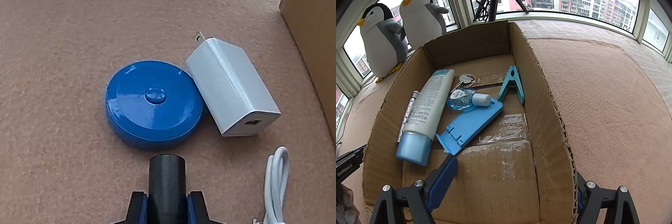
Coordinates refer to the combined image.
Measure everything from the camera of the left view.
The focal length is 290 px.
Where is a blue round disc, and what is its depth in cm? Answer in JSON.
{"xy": [154, 106], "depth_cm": 13.7}
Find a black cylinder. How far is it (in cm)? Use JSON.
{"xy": [167, 189], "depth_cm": 11.8}
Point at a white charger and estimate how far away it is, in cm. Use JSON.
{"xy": [232, 92], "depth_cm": 12.9}
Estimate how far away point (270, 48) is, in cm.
19.1
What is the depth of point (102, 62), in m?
0.162
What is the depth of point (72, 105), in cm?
14.5
